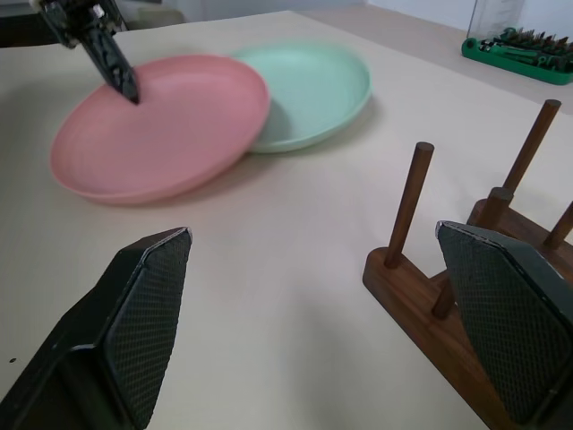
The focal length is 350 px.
I want to know how far pixel (x=137, y=129) is from the camera.
344 millimetres.

Which is further into the scene, pixel (x=498, y=322) or pixel (x=488, y=75)?
Pixel (x=488, y=75).

How far does pixel (x=403, y=413) lie from the point of view of this shot?
160 millimetres.

Between pixel (x=161, y=274) and pixel (x=240, y=368), what's closest to the camera?
Pixel (x=161, y=274).

Tell me the distance from the viewpoint to pixel (x=103, y=198).
252 millimetres.

How far are pixel (x=488, y=75) and pixel (x=137, y=129) from each other?
454 millimetres.

